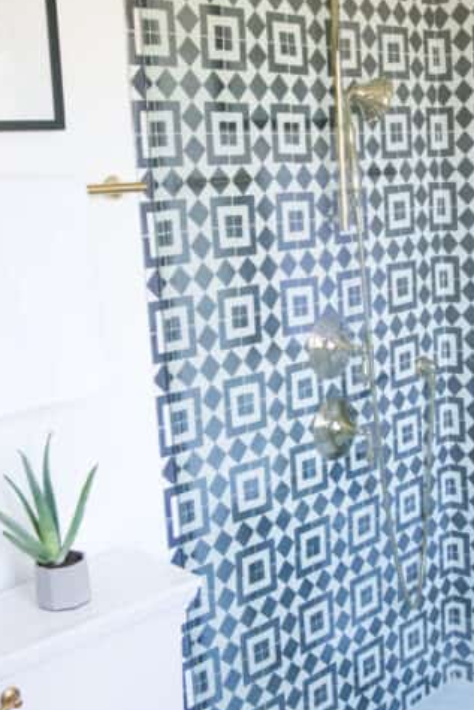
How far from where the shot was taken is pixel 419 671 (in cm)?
228

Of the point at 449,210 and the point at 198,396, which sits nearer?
the point at 449,210

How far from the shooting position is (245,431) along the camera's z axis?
2.39 m

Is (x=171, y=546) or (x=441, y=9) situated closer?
(x=441, y=9)

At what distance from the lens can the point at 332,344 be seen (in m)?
2.28

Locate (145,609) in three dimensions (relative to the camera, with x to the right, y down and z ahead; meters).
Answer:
(-0.17, 0.49, 2.09)

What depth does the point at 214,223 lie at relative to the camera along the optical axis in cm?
233

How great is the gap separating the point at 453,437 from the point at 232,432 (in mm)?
514

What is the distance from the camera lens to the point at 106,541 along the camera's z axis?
235 centimetres

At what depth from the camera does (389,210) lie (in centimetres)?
214

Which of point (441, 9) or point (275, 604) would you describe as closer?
point (441, 9)

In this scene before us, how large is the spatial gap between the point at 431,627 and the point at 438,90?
3.58 feet

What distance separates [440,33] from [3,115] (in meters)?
0.84

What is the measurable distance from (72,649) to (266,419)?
2.17 feet

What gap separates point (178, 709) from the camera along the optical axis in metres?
2.20

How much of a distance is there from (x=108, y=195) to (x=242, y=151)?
0.30 meters

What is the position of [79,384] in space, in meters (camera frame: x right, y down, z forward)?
(-0.30, 0.06, 2.11)

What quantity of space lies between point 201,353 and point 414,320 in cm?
50

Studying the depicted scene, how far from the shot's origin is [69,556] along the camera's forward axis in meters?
2.08

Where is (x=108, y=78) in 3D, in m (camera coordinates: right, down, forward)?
(-0.26, -0.57, 2.27)

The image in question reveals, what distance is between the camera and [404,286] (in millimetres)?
2147
